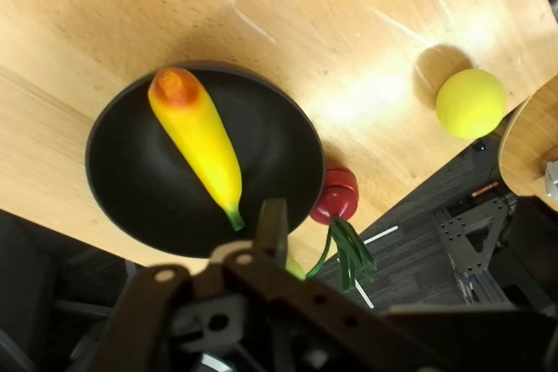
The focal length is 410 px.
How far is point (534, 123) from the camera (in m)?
0.578
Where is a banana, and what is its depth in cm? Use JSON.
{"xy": [201, 145], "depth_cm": 27.3}
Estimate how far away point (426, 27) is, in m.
0.343
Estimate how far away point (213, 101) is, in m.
0.328
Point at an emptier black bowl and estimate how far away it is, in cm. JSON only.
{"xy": [144, 168], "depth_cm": 32.8}
